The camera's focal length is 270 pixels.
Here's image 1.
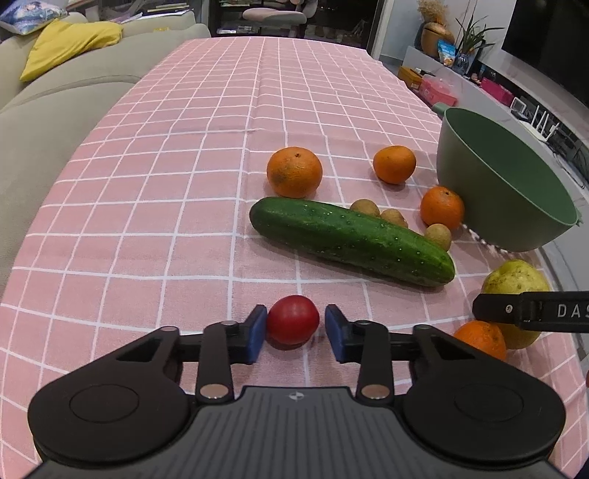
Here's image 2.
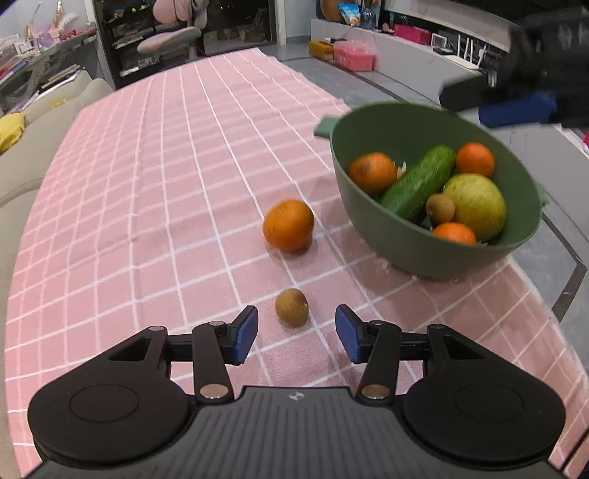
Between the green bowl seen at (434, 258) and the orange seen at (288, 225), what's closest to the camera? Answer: the green bowl
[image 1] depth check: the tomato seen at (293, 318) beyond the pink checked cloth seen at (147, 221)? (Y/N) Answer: N
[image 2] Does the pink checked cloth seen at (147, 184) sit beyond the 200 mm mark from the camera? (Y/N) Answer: Y
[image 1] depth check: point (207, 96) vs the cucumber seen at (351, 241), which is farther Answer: point (207, 96)
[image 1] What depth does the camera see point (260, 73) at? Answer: 452 mm
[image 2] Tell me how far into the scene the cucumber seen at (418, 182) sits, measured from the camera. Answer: 217 mm
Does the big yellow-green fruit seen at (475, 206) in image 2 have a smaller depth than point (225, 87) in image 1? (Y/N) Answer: Y
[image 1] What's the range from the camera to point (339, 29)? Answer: 3028 mm
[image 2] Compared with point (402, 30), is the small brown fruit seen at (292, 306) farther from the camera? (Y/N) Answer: N
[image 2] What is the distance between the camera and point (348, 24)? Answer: 1706 mm
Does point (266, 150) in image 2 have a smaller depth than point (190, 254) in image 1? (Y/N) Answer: N
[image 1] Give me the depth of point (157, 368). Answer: 63 mm
